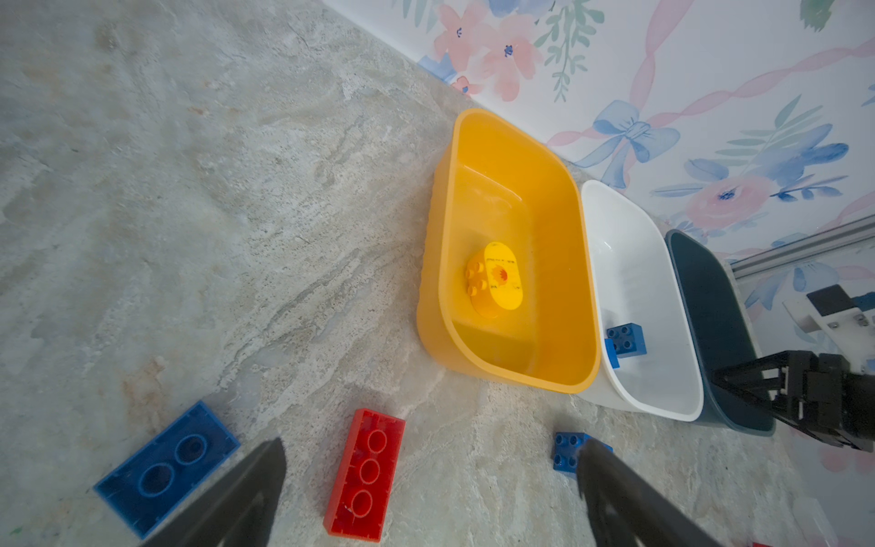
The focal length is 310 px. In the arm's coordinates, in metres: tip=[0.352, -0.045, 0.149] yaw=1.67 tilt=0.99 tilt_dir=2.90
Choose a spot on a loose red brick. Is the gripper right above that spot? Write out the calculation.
Loose red brick: pixel (367, 472)
Spot straight below the gripper: (334, 447)
Offset right in the picture ≈ 0.018 m
Offset up in the picture ≈ -0.014 m
Picture right, in the arm's axes = (cos(yaw), sin(yaw)) = (cos(1.67), sin(1.67)) = (-0.099, 0.995)
Picture up, in the arm's axes = (-sin(yaw), cos(yaw)) = (-0.995, -0.099)
Move = offset right × picture right + offset up × picture up = 0.018 × (-0.099, 0.995) + (-0.014) × (-0.995, -0.099) = (0.012, 0.019) m
New position = tip + move = (0.352, -0.045) + (0.012, 0.019) = (0.364, -0.026) m
Length of the move = √(0.012² + 0.019²) = 0.022 m
Lined up (within 0.02 m)? 0.022 ≥ 0.02, so no
